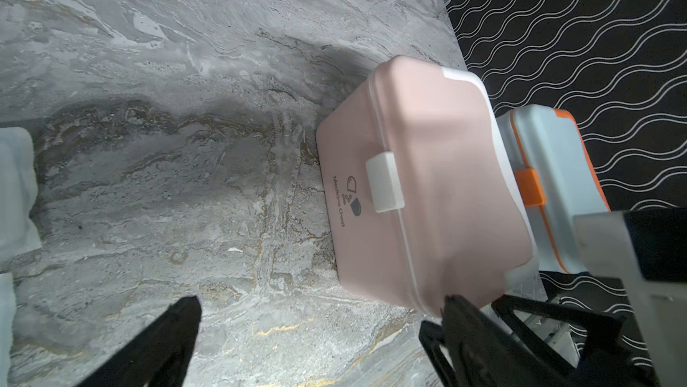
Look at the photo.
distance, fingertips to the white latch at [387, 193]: 0.14 meters
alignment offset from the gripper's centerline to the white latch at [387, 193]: right: 0.05 meters / down: 0.03 meters
